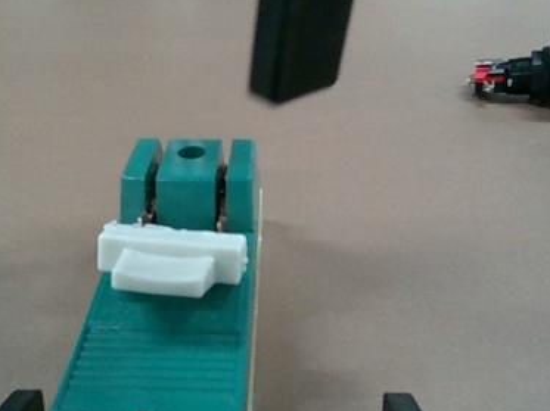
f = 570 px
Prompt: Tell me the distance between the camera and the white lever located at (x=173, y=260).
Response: 14.2 cm

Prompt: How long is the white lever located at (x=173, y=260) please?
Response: 3.8 cm

